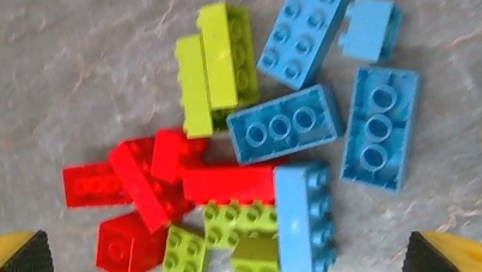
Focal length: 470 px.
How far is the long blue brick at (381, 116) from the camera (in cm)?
25.7
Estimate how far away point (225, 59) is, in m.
0.285
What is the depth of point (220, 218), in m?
0.310
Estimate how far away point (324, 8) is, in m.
0.267
